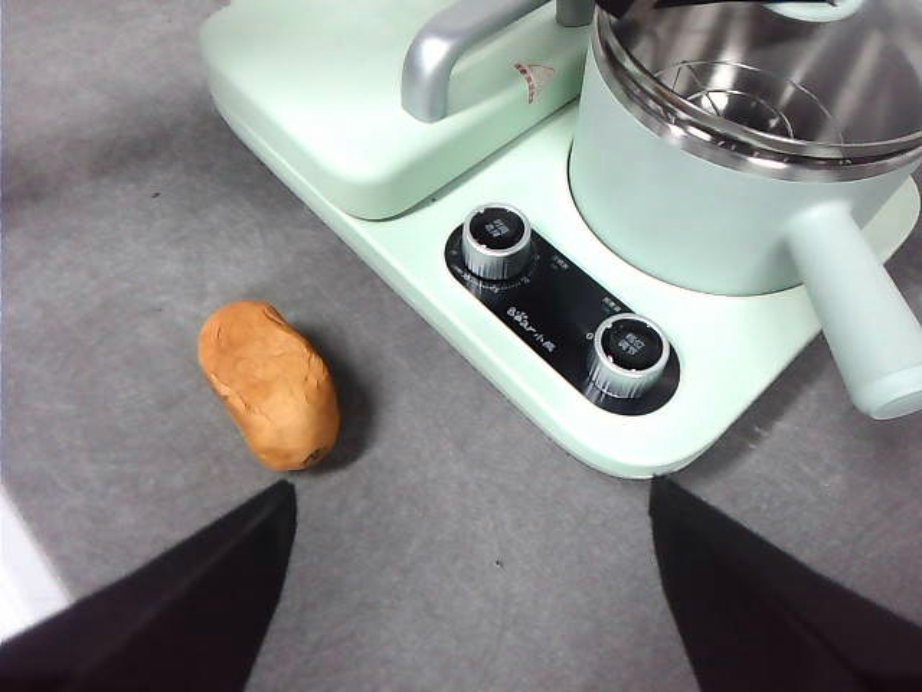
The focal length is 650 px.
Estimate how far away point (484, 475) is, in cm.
32.9
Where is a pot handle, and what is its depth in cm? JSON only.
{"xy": [872, 330], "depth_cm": 23.6}
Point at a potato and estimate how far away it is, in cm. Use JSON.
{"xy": [267, 374], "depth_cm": 30.5}
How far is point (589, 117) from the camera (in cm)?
30.6
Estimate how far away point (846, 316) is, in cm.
24.4
